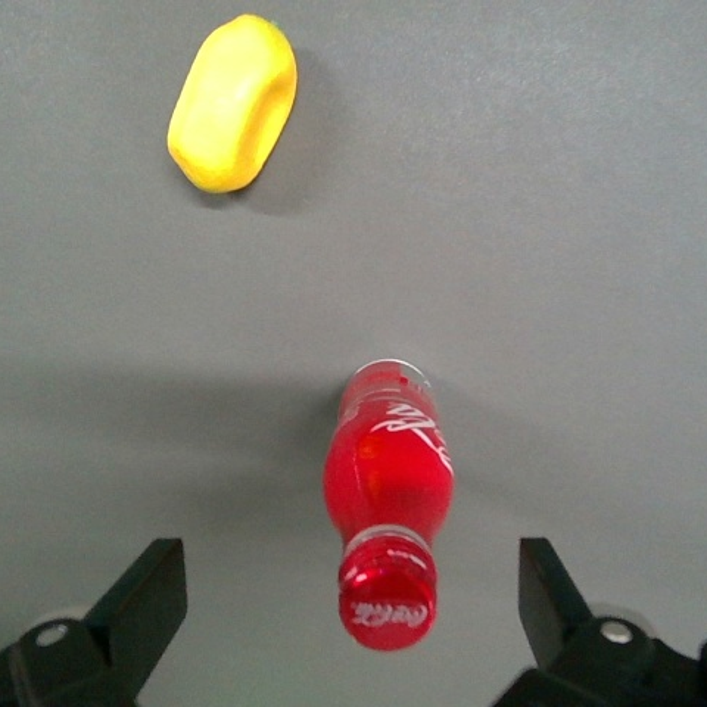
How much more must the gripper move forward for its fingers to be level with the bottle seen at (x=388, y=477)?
About 4.0cm
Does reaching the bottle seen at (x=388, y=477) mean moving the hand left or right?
Right
